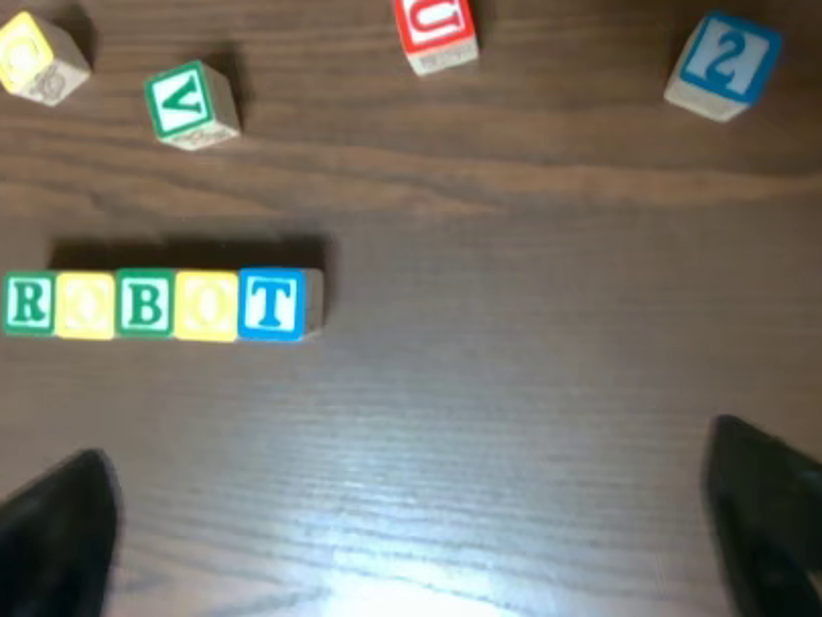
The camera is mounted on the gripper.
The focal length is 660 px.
1. The yellow block @ (203,289) is to the right of the end effector, true? Write 1 for yes and 0 for no.
0
2. If the hand keeps moving straight where it points, how far until the fingertips are level with the yellow block @ (203,289) in cm? Tell me briefly.
18.6cm or so.
3. Moving forward 10cm along where it's aimed, does the hand stay short of the blue block @ (270,291)? Write 1 for yes and 0 for no.
1
4. I need the approach-axis distance from the fingertips to the green block @ (27,285). (in cm) Tell me briefly.
Estimated 20.1cm.
5. The green block @ (27,285) is to the right of the end effector, true? Write 1 for yes and 0 for no.
0
6. Identify whether the blue block @ (270,291) is left or right of the gripper in the image. Answer in a sentence.
I'm going with left.
